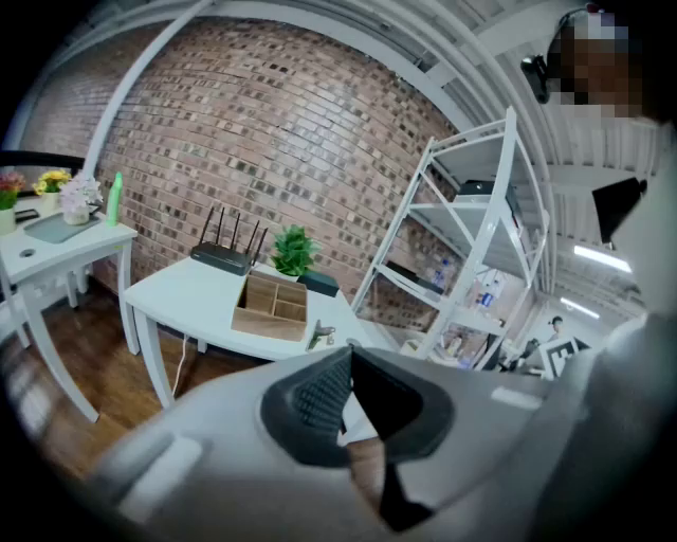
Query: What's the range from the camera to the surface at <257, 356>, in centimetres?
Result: The surface at <257, 356> sits about 32.8 cm away.
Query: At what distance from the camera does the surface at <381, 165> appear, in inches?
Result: It's about 33.4 in away.
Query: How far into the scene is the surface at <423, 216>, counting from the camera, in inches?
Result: Somewhere near 36.9 in.
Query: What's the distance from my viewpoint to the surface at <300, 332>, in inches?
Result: I'd say 16.2 in.
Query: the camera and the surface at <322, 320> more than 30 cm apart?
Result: yes
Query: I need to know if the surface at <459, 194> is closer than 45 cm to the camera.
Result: no
